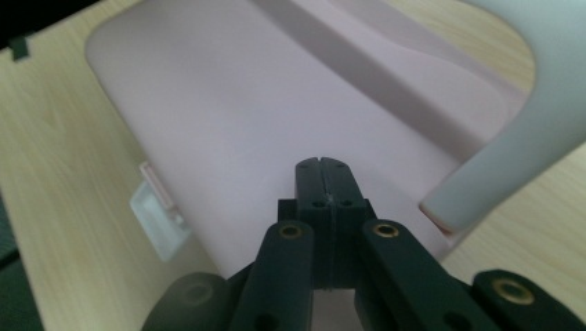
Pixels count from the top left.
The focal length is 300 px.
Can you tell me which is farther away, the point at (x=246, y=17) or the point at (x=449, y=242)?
the point at (x=246, y=17)
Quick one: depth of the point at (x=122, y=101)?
~4.8 inches
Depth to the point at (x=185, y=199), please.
~3.9 inches
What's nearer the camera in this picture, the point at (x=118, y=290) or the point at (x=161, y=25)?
the point at (x=161, y=25)
